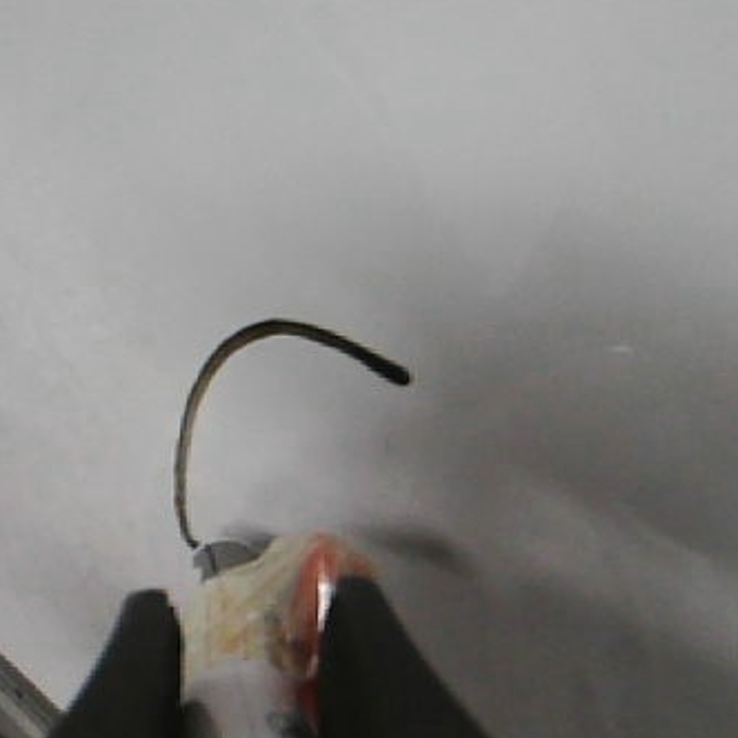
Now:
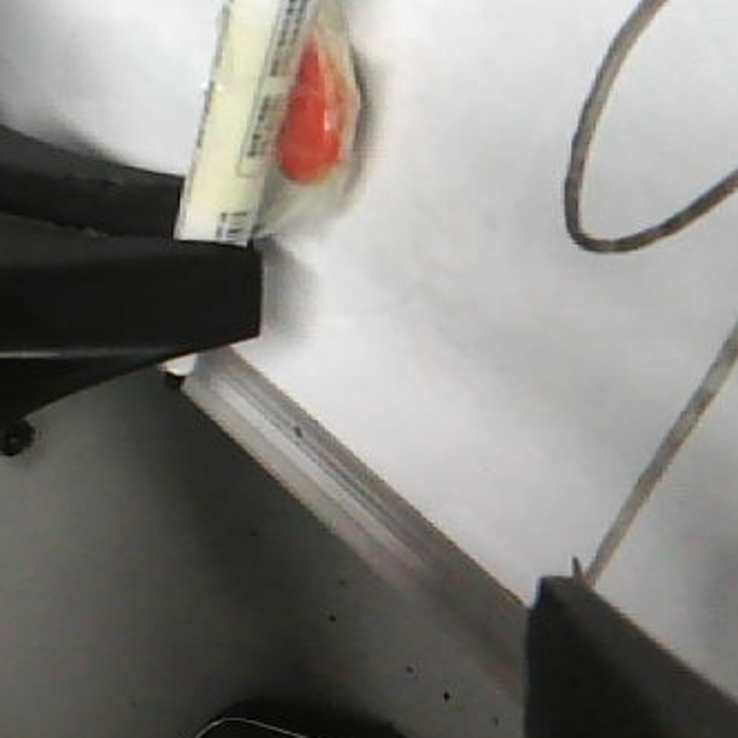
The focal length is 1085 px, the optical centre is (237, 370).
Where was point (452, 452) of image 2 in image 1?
hidden
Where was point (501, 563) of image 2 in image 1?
out of view
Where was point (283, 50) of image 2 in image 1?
moved
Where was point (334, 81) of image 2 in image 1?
moved
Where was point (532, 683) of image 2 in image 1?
on the gripper
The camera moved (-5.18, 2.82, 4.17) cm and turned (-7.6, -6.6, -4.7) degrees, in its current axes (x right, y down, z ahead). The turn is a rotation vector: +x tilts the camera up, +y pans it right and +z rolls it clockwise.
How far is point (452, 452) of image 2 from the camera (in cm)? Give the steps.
In image 1: hidden, so can't triangulate
Estimated depth: about 22.3 cm
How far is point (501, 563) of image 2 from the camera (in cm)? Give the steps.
In image 1: out of view, so can't triangulate
Estimated depth: about 22.3 cm
